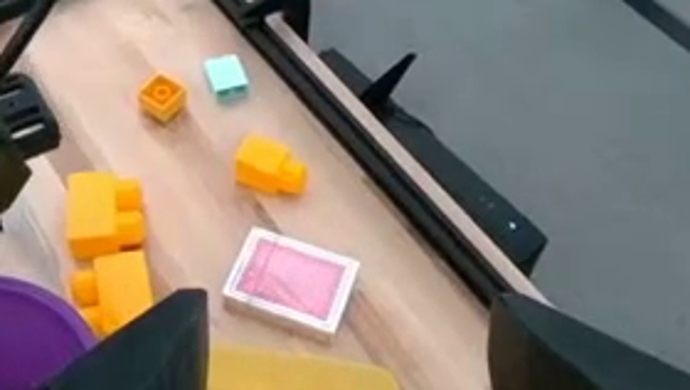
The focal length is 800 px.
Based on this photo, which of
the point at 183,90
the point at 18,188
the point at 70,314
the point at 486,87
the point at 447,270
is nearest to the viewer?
the point at 18,188

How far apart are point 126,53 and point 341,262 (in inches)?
12.34

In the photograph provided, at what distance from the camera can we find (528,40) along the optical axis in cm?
211.1

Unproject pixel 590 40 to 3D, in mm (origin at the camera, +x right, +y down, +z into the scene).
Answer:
(628, -399, 2128)

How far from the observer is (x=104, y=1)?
2.651 feet

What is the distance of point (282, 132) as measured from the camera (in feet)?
2.40

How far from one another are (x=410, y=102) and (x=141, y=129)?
1.29 meters

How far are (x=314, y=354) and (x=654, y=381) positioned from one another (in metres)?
0.54

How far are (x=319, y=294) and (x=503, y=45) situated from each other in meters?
1.60

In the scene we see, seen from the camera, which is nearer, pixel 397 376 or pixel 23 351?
pixel 23 351

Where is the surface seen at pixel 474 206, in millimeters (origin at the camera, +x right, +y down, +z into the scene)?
(168, 15, 1082)

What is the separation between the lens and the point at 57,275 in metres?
0.62

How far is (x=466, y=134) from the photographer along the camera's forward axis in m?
1.91

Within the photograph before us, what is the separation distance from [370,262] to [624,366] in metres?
0.58

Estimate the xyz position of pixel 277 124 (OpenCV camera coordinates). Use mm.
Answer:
(-64, -65, 736)

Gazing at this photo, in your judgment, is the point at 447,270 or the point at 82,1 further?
the point at 82,1

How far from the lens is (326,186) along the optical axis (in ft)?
2.30

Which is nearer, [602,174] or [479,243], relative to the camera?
[479,243]

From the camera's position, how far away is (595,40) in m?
2.13

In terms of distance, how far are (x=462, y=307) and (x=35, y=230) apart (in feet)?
1.16

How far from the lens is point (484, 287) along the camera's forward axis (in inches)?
25.48

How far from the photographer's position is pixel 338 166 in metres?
0.71

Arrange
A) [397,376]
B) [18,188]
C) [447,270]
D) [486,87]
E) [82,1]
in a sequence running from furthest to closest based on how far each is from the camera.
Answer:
[486,87]
[82,1]
[447,270]
[397,376]
[18,188]
